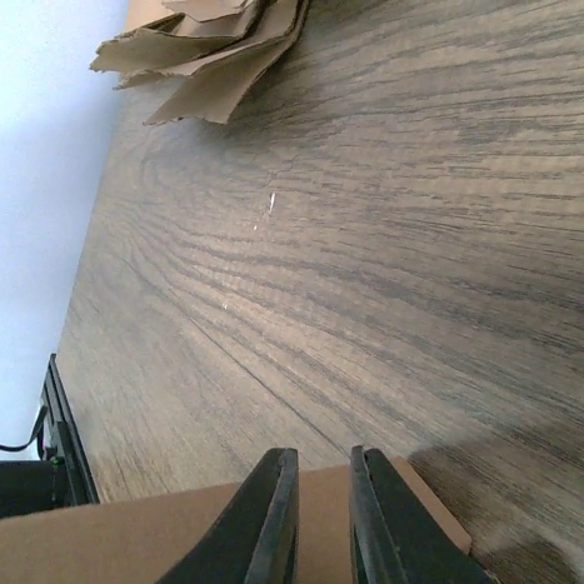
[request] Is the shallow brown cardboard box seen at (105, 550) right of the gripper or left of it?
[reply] Going by the photo, left.
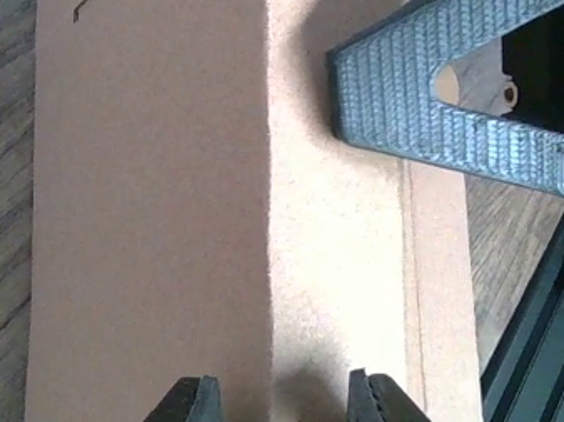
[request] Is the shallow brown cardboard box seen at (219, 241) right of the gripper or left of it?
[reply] Going by the photo, left.
